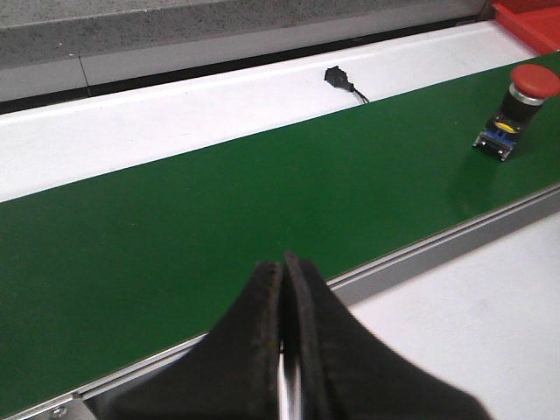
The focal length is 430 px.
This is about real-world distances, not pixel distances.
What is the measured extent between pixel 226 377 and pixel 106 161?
404 millimetres

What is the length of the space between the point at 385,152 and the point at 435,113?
8.1 cm

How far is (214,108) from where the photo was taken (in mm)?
492

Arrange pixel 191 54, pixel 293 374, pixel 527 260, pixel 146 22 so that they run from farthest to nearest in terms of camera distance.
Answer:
pixel 191 54 → pixel 146 22 → pixel 527 260 → pixel 293 374

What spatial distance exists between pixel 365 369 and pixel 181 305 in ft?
0.73

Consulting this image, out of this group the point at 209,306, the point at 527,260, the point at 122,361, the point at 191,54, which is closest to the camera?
the point at 122,361

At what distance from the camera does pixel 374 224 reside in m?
0.32

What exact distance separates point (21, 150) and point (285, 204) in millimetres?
282

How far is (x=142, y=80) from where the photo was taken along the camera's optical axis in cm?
50.4

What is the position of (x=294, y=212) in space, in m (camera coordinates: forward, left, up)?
(0.324, -0.010, -0.016)

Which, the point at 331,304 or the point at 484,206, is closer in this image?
the point at 331,304

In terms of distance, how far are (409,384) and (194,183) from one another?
0.29m

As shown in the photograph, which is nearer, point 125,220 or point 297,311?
point 297,311

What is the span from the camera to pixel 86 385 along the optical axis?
236 mm

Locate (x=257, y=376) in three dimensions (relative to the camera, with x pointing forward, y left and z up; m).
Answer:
(0.064, 0.003, -0.027)

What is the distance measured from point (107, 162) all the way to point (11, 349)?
0.716 feet

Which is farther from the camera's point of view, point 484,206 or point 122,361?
point 484,206

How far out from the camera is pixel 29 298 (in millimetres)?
266

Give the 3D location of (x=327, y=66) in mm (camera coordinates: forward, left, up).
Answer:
(563, -62, 163)

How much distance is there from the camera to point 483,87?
1.463 feet

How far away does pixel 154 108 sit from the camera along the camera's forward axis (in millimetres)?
482

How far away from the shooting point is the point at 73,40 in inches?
16.74

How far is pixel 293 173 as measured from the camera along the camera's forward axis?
34.8cm
